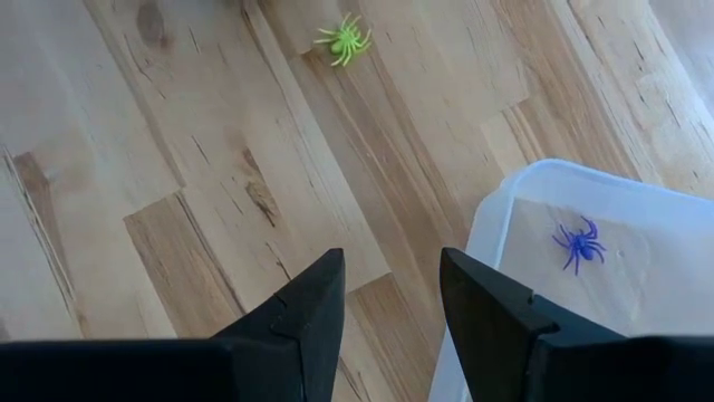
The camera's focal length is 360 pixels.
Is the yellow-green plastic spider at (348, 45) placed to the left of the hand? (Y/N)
Y
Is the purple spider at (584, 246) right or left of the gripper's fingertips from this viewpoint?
Right
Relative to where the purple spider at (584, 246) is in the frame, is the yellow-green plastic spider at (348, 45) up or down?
Up
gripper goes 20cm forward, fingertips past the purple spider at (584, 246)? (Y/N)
Y
